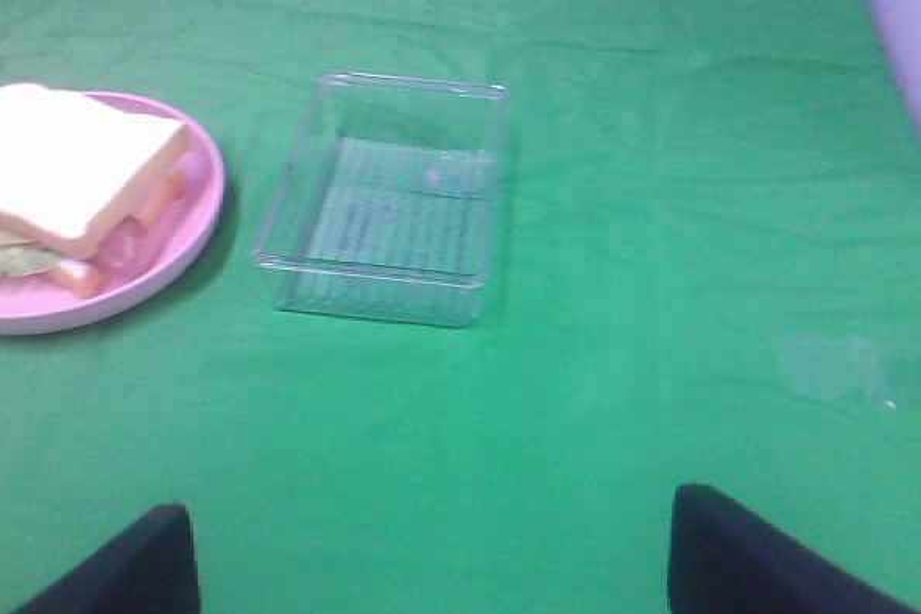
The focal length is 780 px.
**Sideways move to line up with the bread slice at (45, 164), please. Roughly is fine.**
left: 8 inches

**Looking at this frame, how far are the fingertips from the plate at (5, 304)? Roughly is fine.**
16 inches

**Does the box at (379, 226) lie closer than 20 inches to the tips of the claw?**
yes

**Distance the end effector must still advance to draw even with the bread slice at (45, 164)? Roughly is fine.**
15 inches

